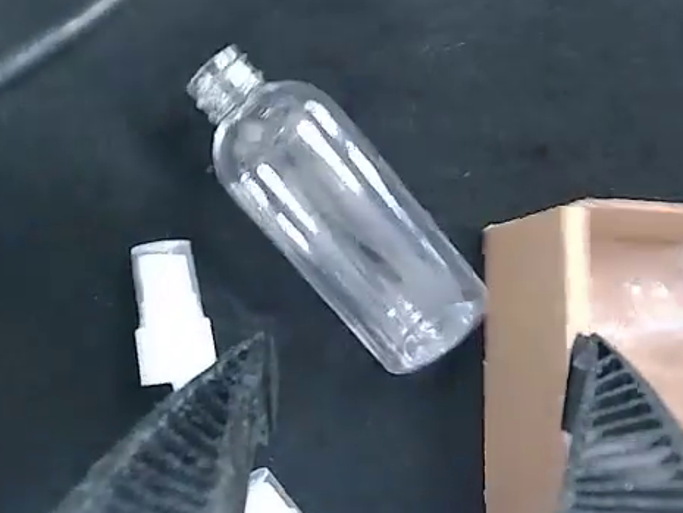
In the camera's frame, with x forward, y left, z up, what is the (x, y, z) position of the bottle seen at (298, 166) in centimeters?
(19.9, 1.5, 3.1)
